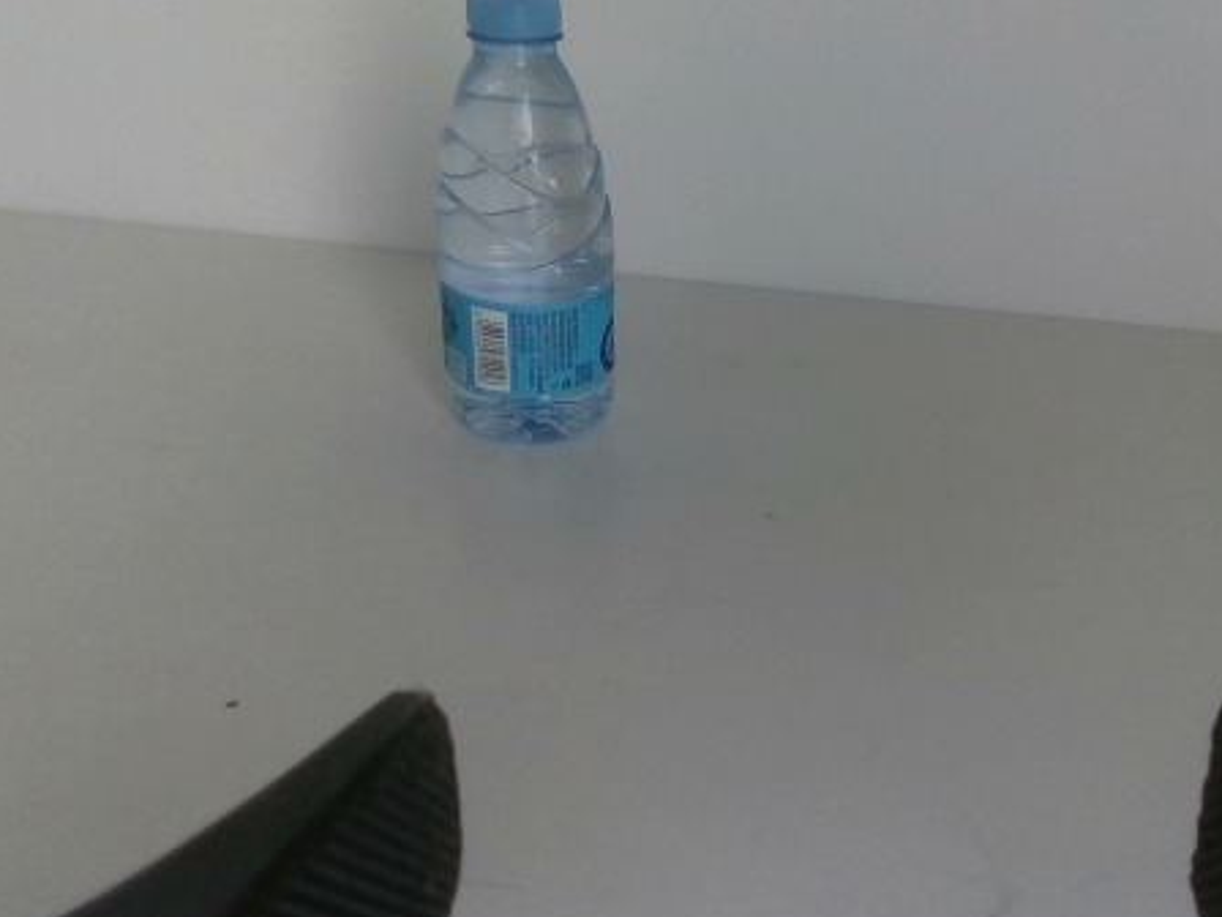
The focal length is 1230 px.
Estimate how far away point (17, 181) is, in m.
0.66
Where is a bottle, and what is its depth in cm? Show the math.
Pixel: (527, 216)
Endpoints: (437, 212), (609, 212)
Size in pixels = 609 − 437 = 172 px
Physical size ≈ 6.4 cm
Distance from the camera = focal length × physical size ÷ size in pixels = 1230 × 6.4 ÷ 172 = 45.8 cm
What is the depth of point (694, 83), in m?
0.60
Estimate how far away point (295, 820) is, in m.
0.09
